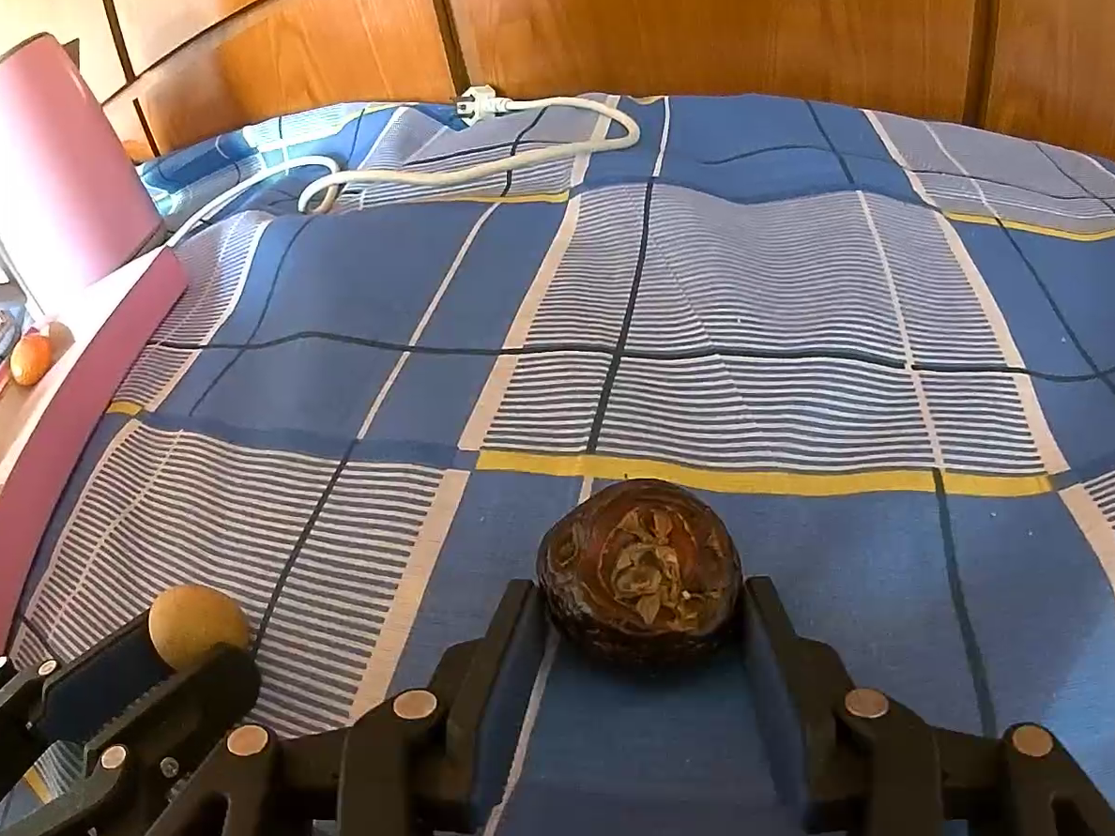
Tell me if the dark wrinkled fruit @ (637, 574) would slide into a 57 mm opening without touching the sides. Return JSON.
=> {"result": true}
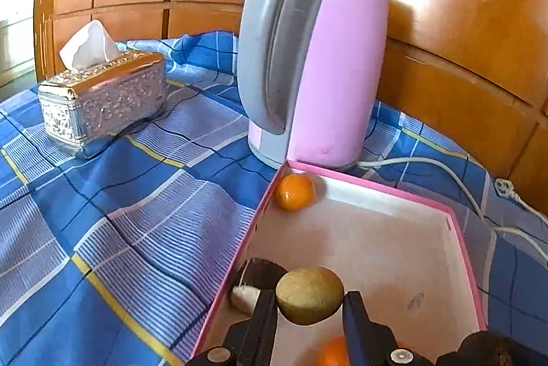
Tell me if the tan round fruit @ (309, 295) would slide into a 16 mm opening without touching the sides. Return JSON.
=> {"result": false}
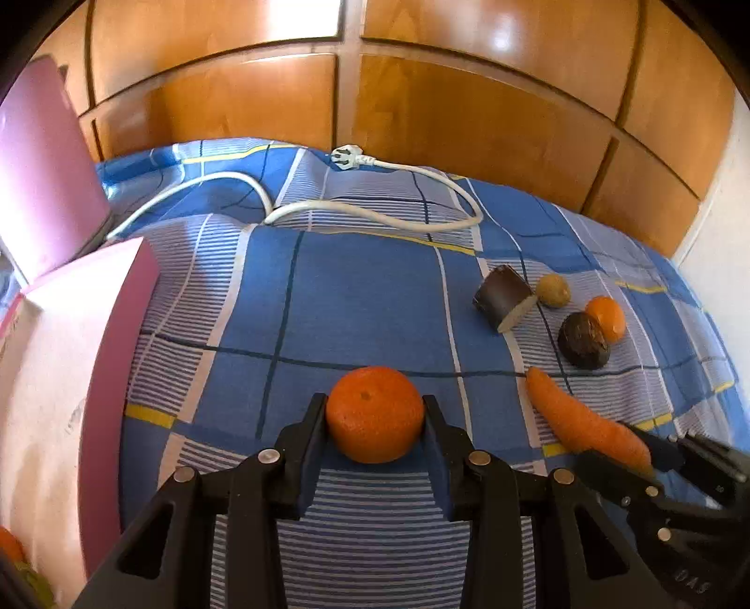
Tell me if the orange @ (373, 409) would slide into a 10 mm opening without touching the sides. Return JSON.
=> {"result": false}
